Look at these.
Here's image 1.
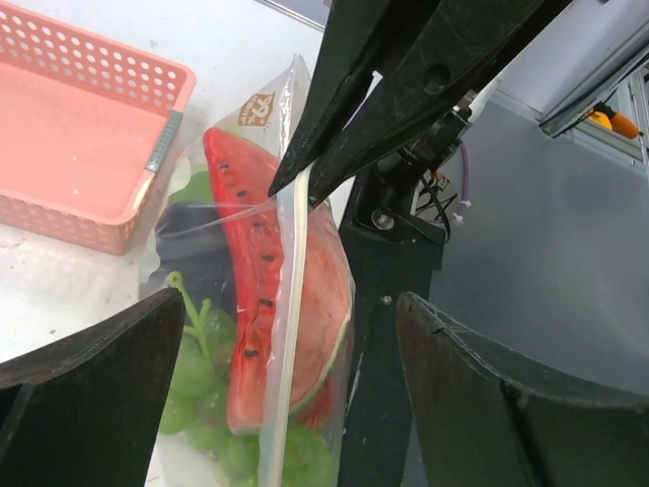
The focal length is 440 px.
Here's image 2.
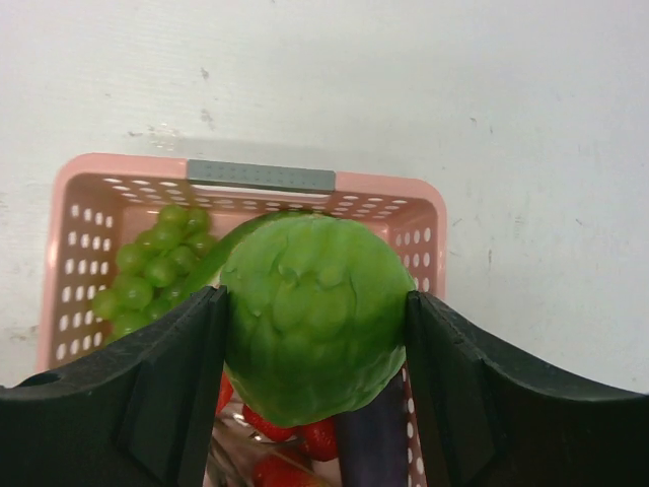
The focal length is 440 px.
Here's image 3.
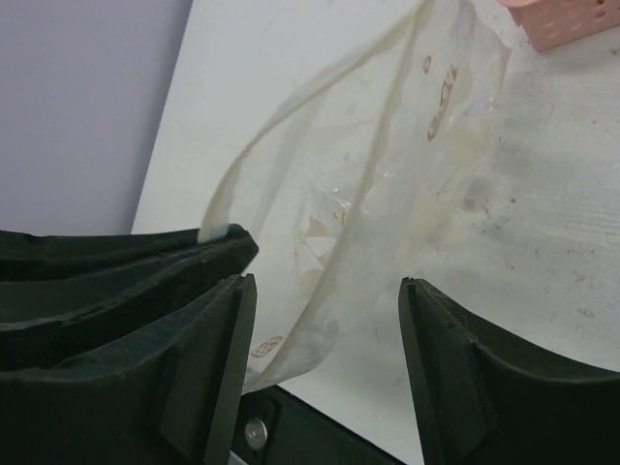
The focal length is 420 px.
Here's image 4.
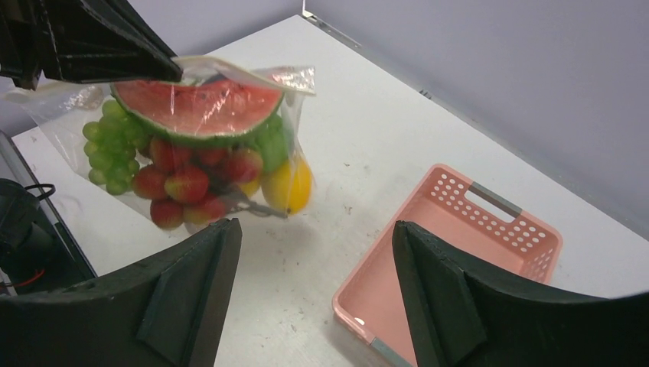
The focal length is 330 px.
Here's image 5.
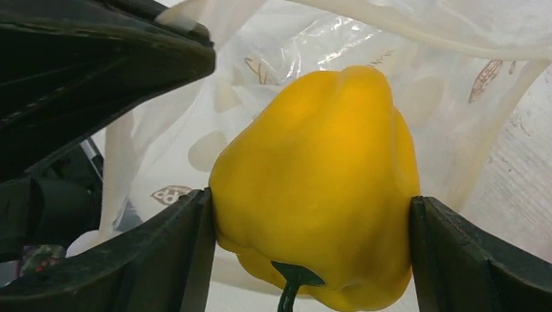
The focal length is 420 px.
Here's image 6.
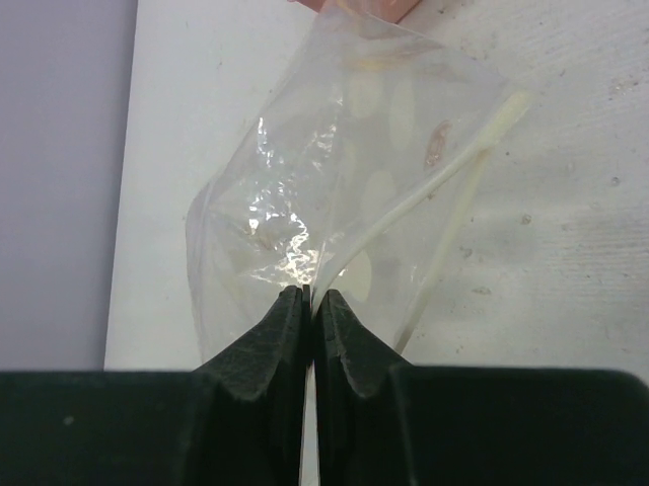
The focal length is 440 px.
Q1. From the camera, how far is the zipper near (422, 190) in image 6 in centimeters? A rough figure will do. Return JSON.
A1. {"estimate_cm": 27}

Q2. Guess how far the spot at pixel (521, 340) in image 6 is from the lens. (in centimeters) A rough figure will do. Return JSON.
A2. {"estimate_cm": 23}

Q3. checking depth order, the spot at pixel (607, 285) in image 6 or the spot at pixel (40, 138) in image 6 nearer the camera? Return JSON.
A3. {"estimate": "spot at pixel (607, 285) in image 6"}

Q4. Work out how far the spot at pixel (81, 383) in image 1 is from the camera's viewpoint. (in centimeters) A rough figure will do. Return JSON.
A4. {"estimate_cm": 8}

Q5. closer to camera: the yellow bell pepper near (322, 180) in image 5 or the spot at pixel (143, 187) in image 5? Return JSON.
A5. {"estimate": "yellow bell pepper near (322, 180) in image 5"}

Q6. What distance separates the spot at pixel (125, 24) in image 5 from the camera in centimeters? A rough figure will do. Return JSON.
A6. {"estimate_cm": 12}

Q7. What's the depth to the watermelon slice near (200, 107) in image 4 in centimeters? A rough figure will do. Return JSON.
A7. {"estimate_cm": 28}

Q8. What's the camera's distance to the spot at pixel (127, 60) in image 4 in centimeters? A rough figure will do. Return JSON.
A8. {"estimate_cm": 24}

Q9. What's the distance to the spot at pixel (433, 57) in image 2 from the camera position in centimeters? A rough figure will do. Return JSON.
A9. {"estimate_cm": 35}

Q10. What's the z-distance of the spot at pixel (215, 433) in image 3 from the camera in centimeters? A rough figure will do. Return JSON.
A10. {"estimate_cm": 11}

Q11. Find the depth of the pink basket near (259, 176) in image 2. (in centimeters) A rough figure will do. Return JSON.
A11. {"estimate_cm": 24}

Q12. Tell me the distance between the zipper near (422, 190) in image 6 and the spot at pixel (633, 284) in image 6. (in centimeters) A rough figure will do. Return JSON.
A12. {"estimate_cm": 12}

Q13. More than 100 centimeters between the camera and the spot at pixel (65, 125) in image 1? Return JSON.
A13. {"estimate": false}

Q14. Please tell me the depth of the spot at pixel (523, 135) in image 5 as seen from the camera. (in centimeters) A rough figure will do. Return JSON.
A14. {"estimate_cm": 28}

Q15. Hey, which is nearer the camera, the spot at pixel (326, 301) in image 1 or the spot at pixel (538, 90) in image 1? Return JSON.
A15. {"estimate": "spot at pixel (326, 301) in image 1"}

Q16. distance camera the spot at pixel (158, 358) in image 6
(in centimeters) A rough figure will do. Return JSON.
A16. {"estimate_cm": 52}

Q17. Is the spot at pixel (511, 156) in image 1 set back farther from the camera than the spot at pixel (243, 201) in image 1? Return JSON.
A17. {"estimate": true}

